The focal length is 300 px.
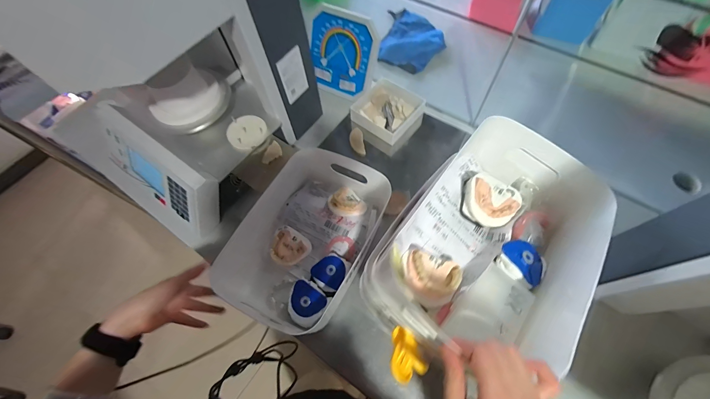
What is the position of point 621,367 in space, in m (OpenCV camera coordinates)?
(0.366, 0.231, 0.412)

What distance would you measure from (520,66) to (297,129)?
1.942 ft

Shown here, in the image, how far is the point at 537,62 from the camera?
0.77 m

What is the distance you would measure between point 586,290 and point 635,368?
0.22m

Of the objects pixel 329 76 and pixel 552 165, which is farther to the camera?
pixel 329 76

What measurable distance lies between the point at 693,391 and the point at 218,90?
0.83 m

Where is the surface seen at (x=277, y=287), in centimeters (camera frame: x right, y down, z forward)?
(-14.6, 16.6, 56.4)

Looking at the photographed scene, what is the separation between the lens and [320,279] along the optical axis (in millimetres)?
547

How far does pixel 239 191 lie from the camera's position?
0.65 m

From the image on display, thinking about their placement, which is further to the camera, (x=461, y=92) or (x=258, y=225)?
(x=461, y=92)

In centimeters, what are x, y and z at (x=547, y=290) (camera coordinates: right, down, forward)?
(24.3, 11.5, 37.8)

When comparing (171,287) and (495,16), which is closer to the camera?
(171,287)

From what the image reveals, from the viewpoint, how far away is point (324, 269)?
21.60 inches

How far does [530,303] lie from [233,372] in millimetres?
555

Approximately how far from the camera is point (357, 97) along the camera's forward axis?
738 mm

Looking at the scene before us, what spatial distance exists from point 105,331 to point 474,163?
1.831 ft

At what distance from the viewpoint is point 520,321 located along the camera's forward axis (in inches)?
13.96

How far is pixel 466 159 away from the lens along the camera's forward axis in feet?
1.57

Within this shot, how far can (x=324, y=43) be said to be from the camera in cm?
73.9

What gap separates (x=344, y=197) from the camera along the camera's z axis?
0.61m

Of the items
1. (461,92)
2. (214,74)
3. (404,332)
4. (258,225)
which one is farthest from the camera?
(461,92)

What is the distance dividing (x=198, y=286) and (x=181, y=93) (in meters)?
0.37

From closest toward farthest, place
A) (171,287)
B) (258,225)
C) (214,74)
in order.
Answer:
(171,287), (258,225), (214,74)
